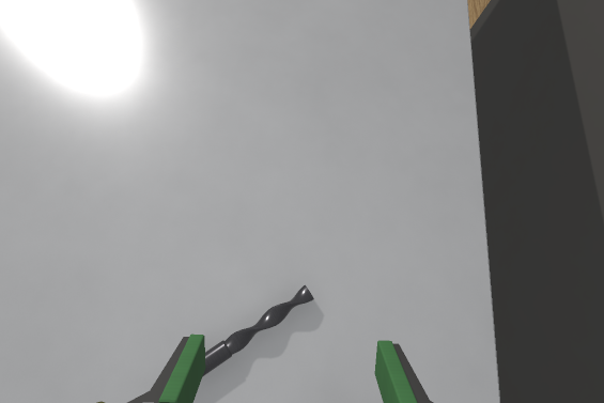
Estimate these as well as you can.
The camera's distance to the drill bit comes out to 8.6 inches.
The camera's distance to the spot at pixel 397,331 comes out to 9.3 inches.
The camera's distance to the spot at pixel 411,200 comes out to 10.7 inches.
